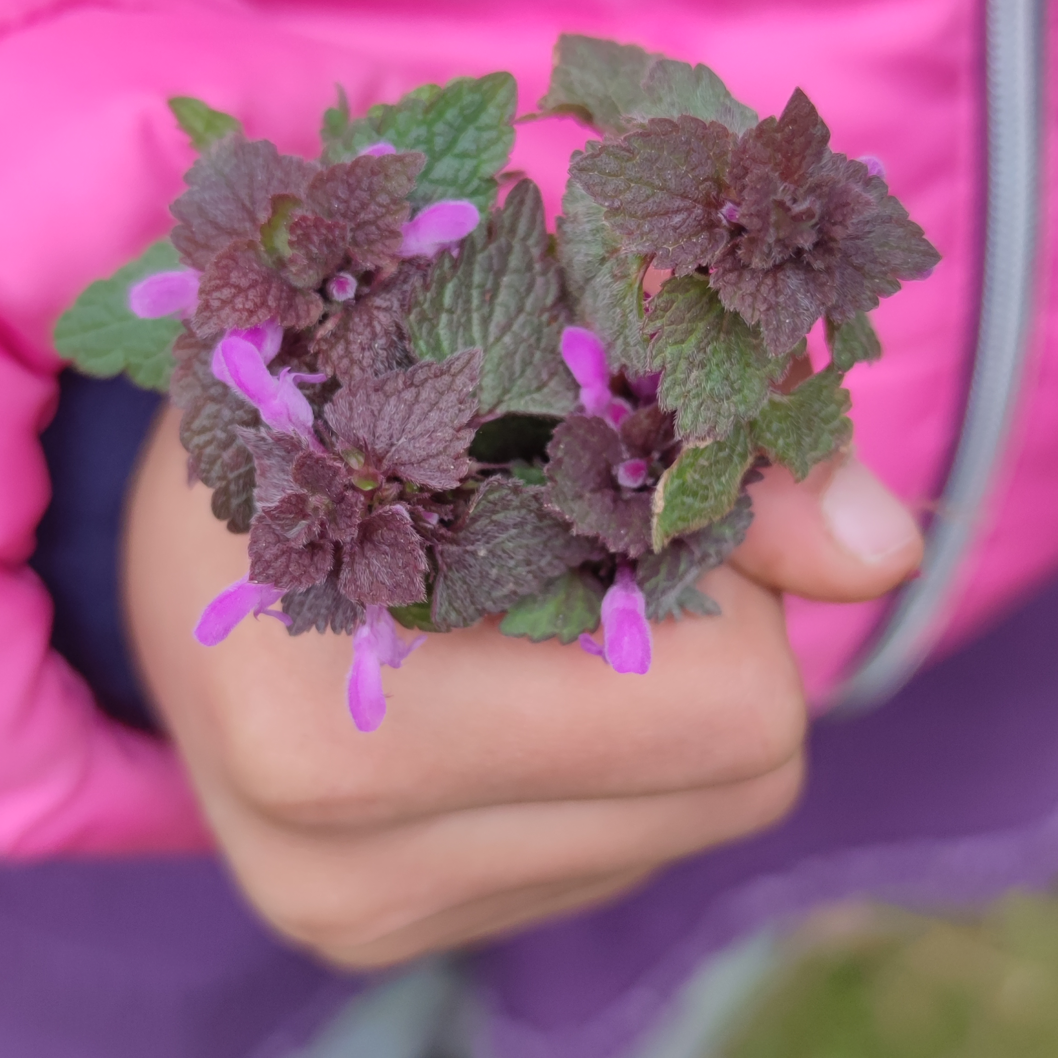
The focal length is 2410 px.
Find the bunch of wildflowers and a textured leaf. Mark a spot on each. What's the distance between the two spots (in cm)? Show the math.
Bunch of wildflowers: at (501, 353), depth ≈ 22.9 cm
Textured leaf: at (811, 232), depth ≈ 21.9 cm
Offset in the image plane ≈ 3.0 cm
Depth offset = 22.9 - 21.9 = 1.0 cm
Total distance = √(offset in the image plane² + depth offset²) = √(3.0² + 1.0²) = 3.2 cm
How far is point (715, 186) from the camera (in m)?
0.219
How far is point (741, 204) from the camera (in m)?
0.217
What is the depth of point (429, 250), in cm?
23.1
